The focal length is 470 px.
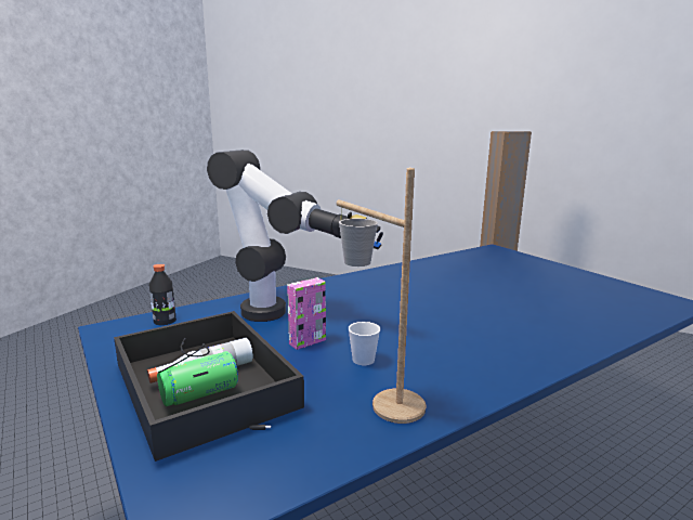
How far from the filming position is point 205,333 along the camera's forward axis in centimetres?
124.5

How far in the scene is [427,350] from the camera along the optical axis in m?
1.24

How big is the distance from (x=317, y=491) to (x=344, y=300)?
83.5cm

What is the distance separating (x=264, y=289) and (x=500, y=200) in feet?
4.75

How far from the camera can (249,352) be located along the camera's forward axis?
1132 mm

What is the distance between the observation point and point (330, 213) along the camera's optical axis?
50.48 inches

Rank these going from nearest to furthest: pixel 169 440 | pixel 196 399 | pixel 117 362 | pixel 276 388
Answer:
pixel 169 440 < pixel 276 388 < pixel 196 399 < pixel 117 362

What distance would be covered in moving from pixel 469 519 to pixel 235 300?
3.608 ft

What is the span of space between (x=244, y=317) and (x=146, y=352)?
12.37 inches

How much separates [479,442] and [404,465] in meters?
1.30

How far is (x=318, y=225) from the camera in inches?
50.59

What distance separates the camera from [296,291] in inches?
46.79

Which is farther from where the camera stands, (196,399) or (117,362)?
(117,362)

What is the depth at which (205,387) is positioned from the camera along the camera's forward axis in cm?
98.4

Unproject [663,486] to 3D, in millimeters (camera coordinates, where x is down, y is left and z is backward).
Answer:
(856, -1196, -1776)

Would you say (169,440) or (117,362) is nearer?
(169,440)

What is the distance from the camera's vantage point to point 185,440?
2.805 feet

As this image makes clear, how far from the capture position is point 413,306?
152.9cm

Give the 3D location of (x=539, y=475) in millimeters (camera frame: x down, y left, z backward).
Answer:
(836, -751, -1829)

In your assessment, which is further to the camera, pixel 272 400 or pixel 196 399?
pixel 196 399

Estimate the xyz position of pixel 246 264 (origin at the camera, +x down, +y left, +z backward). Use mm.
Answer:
(14, 291, -1367)

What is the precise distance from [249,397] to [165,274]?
600 mm

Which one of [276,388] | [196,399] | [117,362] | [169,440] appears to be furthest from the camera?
[117,362]
